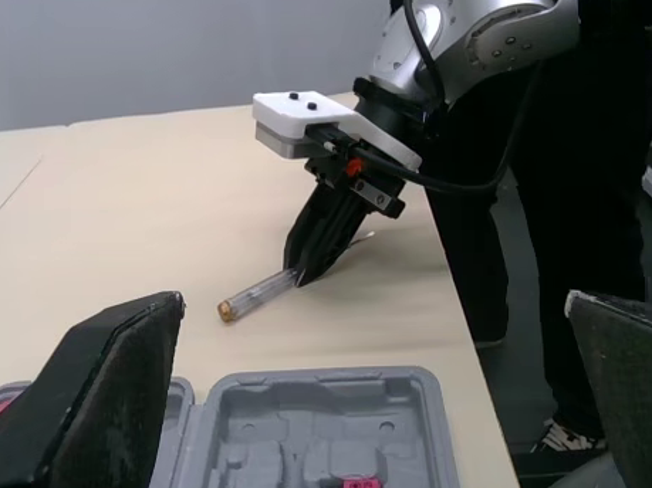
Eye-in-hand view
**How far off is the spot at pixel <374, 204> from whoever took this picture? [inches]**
It's roughly 13.5 inches from the lens.

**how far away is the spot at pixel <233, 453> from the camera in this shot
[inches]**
Roughly 10.3 inches.

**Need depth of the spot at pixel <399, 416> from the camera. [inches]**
The spot at pixel <399, 416> sits about 11.0 inches away.

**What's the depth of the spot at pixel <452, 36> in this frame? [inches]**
It's about 13.0 inches away.

